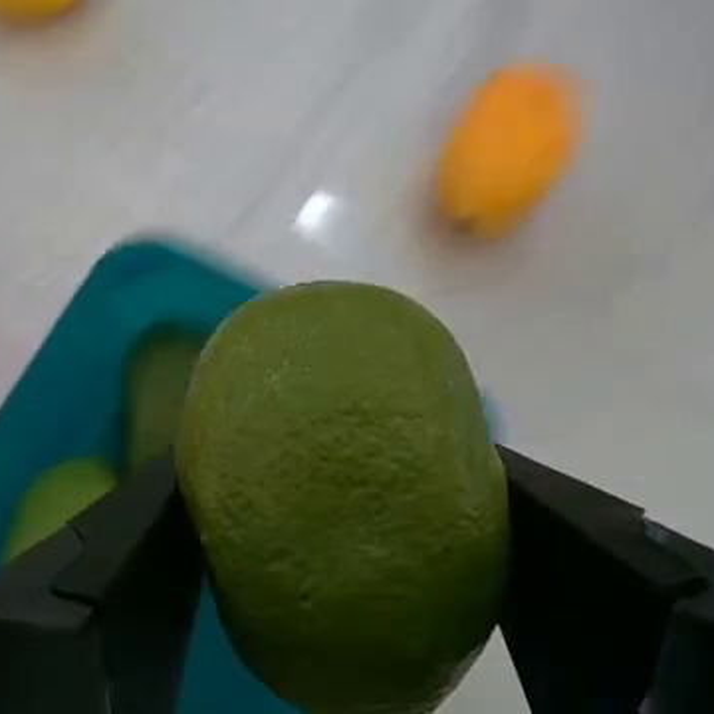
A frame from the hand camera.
For a narrow frame that holds only half the photo, left or right, which half should go in so the yellow lemon-like fruit near x=508, y=151 is excluded?
a. left b. right
a
A box must be placed so both the yellow lemon-like fruit near x=508, y=151 and the green fruit near x=346, y=478 are to its left in the image. Which one should it sit just beside, the green fruit near x=346, y=478 or the yellow lemon-like fruit near x=508, y=151?
a. the green fruit b. the yellow lemon-like fruit
b
If depth keying removed only the more distant of the green fruit near x=346, y=478 and the yellow lemon-like fruit near x=508, y=151, would the yellow lemon-like fruit near x=508, y=151 stay in the picture?
a. no b. yes
a
